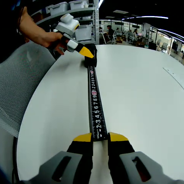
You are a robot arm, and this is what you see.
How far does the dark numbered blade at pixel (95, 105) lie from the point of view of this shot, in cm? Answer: Depth: 15.8 cm.
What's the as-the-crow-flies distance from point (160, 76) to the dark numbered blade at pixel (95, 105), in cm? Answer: Roughly 29.5 cm.
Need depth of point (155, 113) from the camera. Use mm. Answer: Roughly 137 mm.
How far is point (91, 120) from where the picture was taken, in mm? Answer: About 132 mm from the camera.
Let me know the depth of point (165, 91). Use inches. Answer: Around 7.1 in.
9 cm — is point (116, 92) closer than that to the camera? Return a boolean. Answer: false
